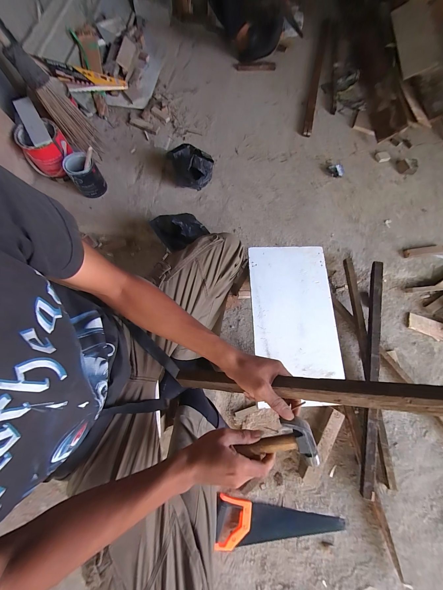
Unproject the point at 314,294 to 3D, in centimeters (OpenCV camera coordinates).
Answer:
(26.0, -0.2, 61.2)

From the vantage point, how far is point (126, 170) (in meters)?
0.96

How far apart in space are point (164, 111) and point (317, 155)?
76.6 cm

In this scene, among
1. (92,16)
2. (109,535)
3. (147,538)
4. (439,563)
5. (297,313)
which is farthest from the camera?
(92,16)

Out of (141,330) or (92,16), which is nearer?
(141,330)

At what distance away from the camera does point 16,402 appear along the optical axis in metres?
0.22

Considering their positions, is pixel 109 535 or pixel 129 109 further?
pixel 129 109

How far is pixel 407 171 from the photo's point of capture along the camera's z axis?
1030 mm

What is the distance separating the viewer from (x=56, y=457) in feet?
0.98

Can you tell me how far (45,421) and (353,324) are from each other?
3.017 feet

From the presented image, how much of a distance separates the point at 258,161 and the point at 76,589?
1591 millimetres

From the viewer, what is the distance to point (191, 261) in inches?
21.90

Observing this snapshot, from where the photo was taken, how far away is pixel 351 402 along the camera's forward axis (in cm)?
30.1

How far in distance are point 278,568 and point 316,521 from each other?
0.17 meters

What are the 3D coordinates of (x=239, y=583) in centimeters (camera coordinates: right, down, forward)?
(5.2, 83.2, 63.2)

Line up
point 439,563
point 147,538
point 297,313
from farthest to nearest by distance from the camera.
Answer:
point 439,563, point 297,313, point 147,538

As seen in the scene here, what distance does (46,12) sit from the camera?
0.89 metres

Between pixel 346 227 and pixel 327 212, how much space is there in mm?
104

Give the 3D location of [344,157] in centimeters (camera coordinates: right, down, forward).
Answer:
(58.9, -65.5, 104.8)

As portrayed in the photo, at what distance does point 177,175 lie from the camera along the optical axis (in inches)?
34.31

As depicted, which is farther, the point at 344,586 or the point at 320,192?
the point at 320,192

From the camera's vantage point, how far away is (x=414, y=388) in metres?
0.27

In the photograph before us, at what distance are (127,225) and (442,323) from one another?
1.30m
